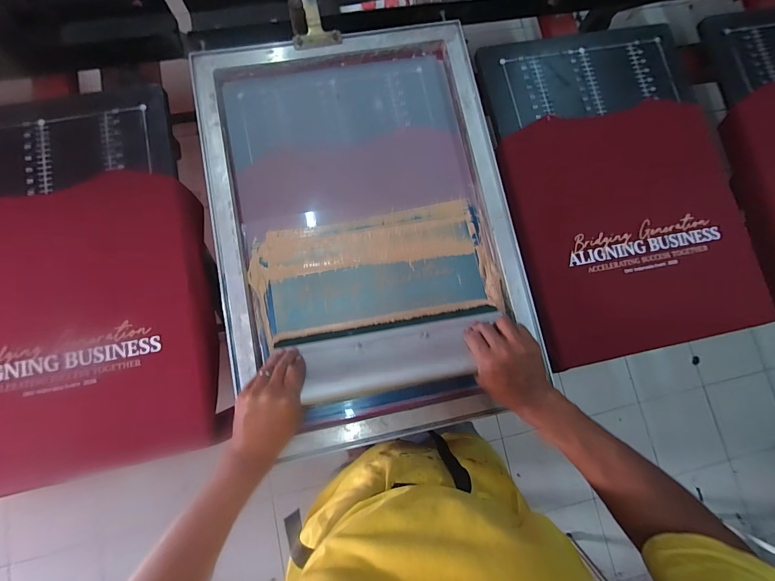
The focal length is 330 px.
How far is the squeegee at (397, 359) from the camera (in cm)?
47.3
